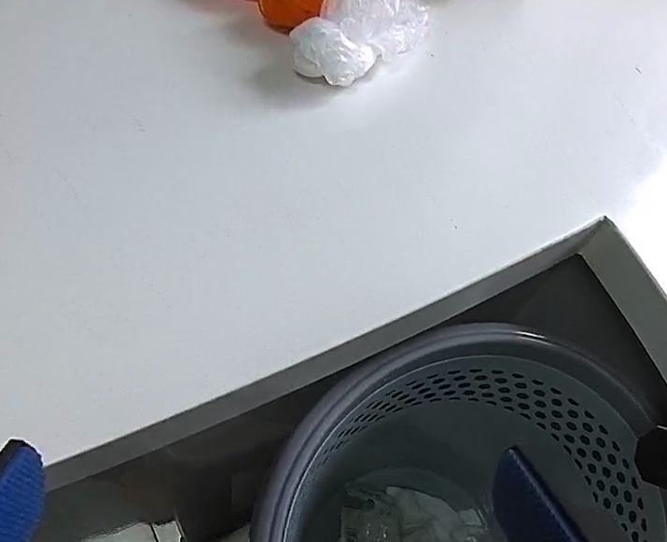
The distance between the lens and point column 185, row 297 is 23.9 centimetres.
From the lens, point column 633, row 270 is about 28.8 centimetres away.
In terms of distance to the camera, between point column 645, row 47 and point column 111, row 415 the larger belongs to point column 645, row 47.
The depth of point column 657, row 118 is 35.2 centimetres.
The distance between the lens and point column 551, row 81 is 35.1 centimetres.
The image puts point column 274, row 245 at a depth of 25.8 centimetres.
Point column 185, row 297 and point column 633, row 270 sit about 23.7 centimetres from each other.
